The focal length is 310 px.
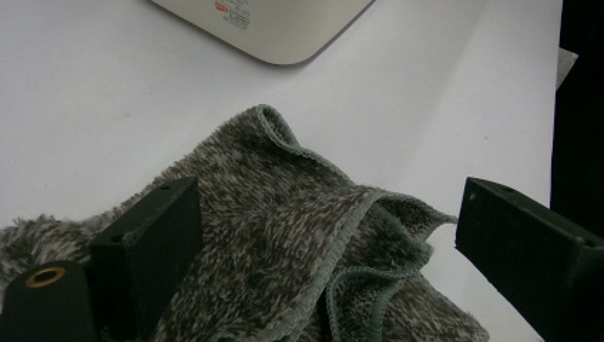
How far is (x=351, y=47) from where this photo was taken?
250 millimetres

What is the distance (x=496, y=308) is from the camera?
0.510 feet

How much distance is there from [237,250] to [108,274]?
2.75 inches

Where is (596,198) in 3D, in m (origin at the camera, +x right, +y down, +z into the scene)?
(0.255, 0.024, 0.267)

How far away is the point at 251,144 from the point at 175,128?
59mm

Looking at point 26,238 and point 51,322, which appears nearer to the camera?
point 51,322

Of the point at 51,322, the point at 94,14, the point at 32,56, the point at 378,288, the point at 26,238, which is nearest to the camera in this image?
the point at 51,322

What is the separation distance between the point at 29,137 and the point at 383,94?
0.22m

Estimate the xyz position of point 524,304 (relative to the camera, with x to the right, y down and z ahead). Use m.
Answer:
(0.055, 0.033, 0.076)

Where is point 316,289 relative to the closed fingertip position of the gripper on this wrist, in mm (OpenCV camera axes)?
(-5, 33, -8)

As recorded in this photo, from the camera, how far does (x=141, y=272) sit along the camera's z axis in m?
0.06

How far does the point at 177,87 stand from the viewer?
203mm

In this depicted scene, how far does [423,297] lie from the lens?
14.2 centimetres

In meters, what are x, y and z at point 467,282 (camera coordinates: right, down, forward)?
(0.087, 0.058, 0.160)

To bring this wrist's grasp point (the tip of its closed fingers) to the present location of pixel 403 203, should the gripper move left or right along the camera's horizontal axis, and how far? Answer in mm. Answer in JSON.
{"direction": "right", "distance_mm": 34}

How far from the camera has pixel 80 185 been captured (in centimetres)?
15.9

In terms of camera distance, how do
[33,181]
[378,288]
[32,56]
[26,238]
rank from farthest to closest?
1. [32,56]
2. [33,181]
3. [378,288]
4. [26,238]

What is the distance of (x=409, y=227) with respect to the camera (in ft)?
0.47

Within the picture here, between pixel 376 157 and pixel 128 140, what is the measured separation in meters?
0.15

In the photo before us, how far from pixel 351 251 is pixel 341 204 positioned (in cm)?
2.9

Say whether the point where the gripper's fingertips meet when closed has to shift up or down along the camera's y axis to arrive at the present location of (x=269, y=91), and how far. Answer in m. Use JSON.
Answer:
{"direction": "up", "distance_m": 0.062}

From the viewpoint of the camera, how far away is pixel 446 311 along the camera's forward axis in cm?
13.7

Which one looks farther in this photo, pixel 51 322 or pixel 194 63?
pixel 194 63

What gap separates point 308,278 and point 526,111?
231mm

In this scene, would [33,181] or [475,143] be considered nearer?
[33,181]

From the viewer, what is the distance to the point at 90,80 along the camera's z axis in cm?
19.6

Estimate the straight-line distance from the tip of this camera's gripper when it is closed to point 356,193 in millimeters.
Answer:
15
